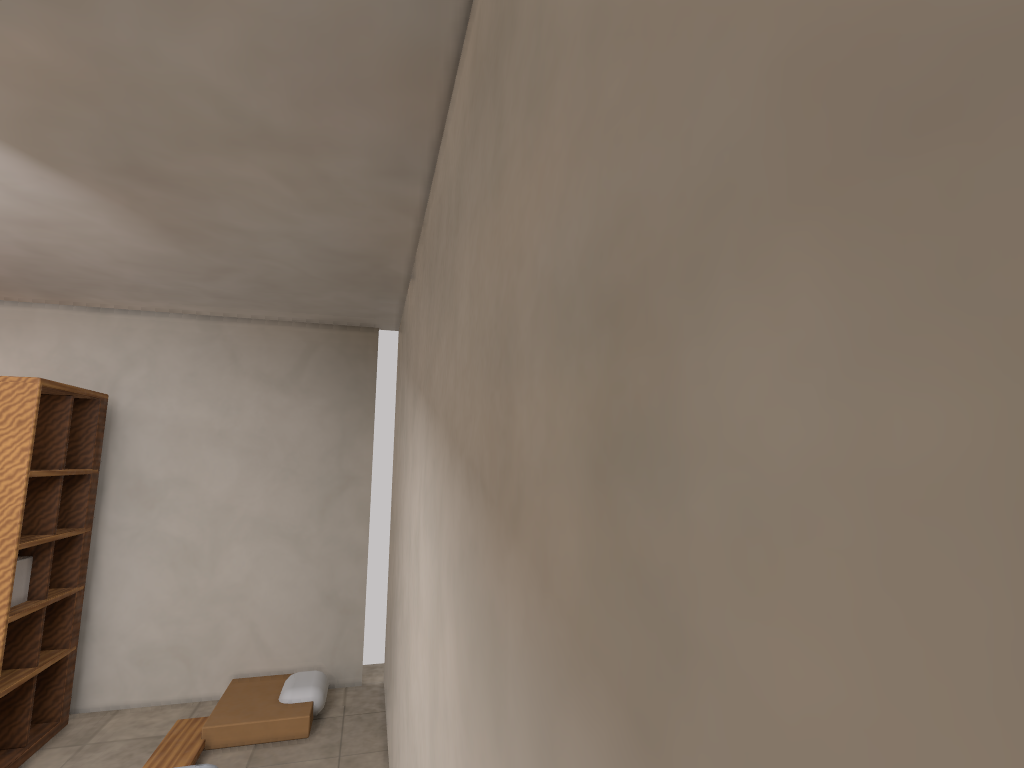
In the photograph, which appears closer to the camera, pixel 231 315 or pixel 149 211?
pixel 149 211

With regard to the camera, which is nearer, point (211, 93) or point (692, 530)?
point (692, 530)

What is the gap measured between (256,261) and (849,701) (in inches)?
116.06

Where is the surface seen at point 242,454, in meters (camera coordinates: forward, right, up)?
(3.610, -1.871, -0.490)

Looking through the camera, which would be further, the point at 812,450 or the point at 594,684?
the point at 594,684

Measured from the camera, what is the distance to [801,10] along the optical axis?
224mm

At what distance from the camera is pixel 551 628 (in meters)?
0.483

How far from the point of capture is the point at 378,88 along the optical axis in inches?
55.44

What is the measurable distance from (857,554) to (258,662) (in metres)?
4.152

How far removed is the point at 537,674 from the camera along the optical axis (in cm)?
51.5

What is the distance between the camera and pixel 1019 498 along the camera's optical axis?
14.1 centimetres

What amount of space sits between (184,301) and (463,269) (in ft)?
9.981

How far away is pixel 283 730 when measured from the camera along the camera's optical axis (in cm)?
289.2

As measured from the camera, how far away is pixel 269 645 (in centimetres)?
349.4

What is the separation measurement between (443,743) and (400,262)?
2.137 meters

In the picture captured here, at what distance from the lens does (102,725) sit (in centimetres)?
304.0

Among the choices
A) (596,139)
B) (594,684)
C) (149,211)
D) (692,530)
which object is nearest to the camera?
(692,530)

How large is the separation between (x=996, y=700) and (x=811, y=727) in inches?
3.00

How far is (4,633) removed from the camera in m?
2.462

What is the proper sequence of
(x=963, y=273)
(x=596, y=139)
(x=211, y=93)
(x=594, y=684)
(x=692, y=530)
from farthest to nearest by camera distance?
1. (x=211, y=93)
2. (x=596, y=139)
3. (x=594, y=684)
4. (x=692, y=530)
5. (x=963, y=273)

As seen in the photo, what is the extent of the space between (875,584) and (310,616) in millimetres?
4027

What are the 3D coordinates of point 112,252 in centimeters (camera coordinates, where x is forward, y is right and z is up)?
(255.9, -196.6, 64.7)

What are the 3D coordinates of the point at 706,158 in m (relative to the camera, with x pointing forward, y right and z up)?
(0.285, 0.107, 0.124)
